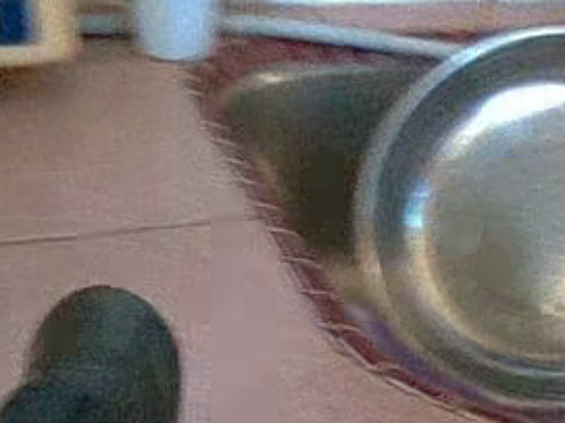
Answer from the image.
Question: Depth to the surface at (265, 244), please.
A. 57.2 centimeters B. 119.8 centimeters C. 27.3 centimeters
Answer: C

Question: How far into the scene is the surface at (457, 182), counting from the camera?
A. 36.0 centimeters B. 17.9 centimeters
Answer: A

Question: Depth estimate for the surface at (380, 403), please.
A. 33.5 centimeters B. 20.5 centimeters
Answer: B

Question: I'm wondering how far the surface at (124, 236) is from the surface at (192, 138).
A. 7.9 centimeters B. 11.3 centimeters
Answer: A

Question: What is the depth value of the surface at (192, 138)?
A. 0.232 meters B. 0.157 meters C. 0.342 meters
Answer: C

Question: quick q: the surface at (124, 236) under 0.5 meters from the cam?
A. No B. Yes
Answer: B

